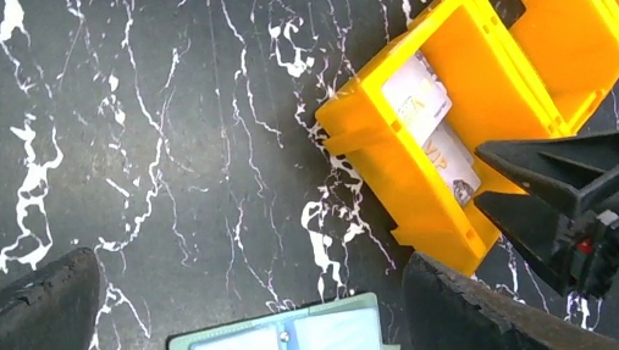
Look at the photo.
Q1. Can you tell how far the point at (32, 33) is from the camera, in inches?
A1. 12.0 inches

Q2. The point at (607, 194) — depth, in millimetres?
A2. 299 millimetres

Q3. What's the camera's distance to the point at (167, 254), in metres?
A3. 0.329 metres

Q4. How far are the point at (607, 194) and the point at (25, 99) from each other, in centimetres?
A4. 33.3 centimetres

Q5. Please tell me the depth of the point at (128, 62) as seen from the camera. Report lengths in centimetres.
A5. 33.2 centimetres

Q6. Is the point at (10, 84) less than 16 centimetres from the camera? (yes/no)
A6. No

